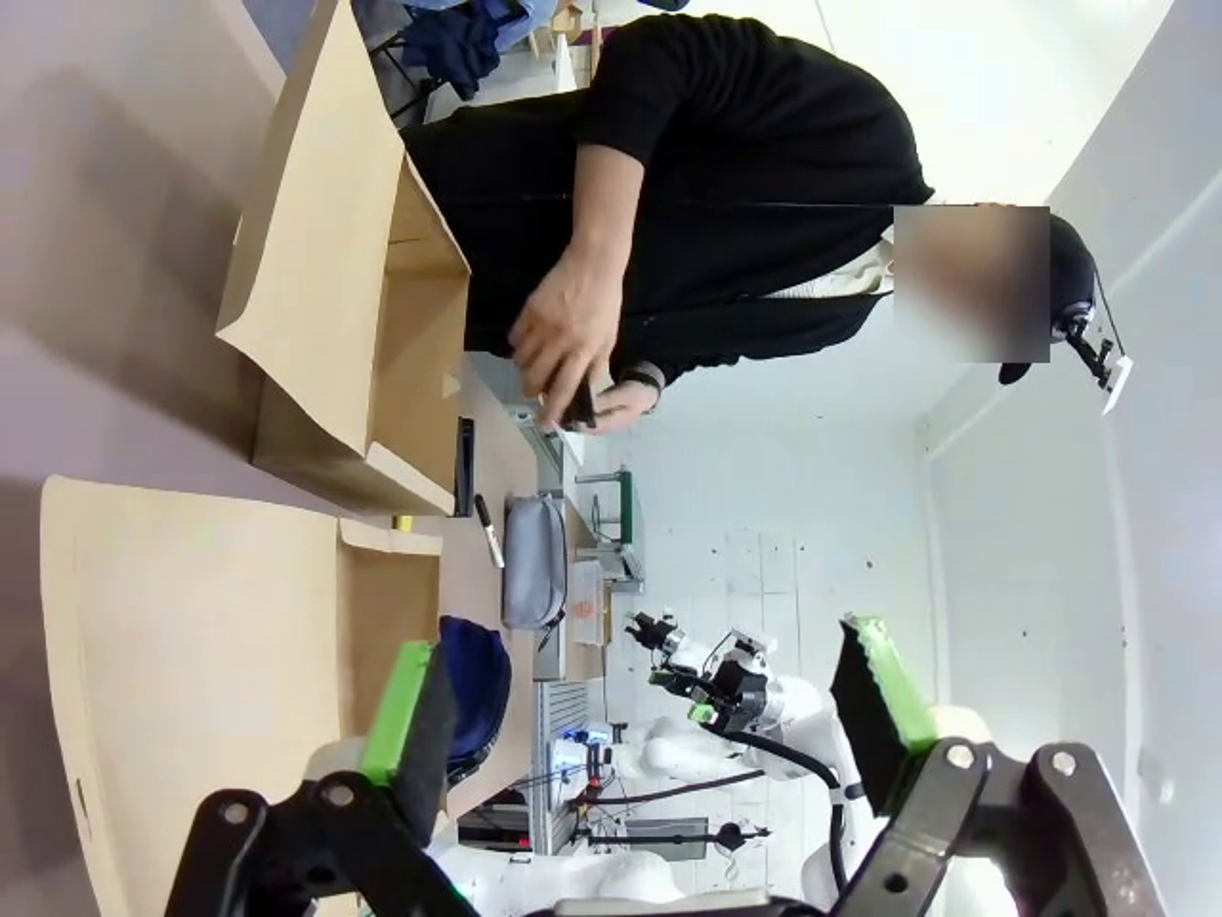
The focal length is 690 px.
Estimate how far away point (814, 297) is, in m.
0.786
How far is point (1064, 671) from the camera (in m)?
2.258
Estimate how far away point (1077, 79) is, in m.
1.865
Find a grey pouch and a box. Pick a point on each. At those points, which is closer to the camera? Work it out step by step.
Grey pouch: at (537, 549), depth ≈ 111.1 cm
Box: at (346, 287), depth ≈ 36.7 cm
Compare the depths: 36.7 < 111.1
Closer: box
